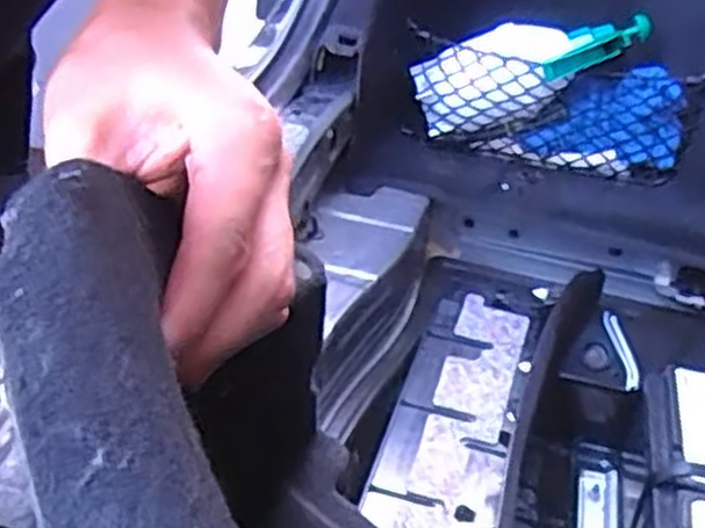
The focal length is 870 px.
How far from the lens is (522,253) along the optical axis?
3.674ft

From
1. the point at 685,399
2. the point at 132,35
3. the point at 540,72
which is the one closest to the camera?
the point at 132,35

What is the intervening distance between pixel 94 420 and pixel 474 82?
0.963 metres

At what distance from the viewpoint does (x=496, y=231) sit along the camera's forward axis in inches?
44.25

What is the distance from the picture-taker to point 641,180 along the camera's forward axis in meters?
1.088

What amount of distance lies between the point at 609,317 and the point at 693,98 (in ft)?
0.920

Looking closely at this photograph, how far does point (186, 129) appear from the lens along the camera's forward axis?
290mm

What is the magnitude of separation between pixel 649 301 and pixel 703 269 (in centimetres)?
7.4

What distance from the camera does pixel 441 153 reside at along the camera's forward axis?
3.645 feet

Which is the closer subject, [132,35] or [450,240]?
[132,35]

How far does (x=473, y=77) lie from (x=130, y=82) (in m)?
0.807

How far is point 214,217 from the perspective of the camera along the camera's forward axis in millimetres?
271

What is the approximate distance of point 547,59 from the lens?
1.070 m

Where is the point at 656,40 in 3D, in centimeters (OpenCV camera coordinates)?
(36.0, -26.5, 103.0)

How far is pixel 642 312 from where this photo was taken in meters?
1.086

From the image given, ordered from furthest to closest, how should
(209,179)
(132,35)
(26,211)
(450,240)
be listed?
1. (450,240)
2. (132,35)
3. (209,179)
4. (26,211)

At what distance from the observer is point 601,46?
1052mm

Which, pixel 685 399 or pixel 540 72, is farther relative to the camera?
pixel 540 72

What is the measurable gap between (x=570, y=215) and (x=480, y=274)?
0.449 feet

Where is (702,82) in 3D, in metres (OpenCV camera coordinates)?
(0.407, -0.211, 1.013)

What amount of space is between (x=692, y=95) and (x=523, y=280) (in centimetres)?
29.9

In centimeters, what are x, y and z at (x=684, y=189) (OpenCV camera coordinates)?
(40.6, -9.1, 106.4)
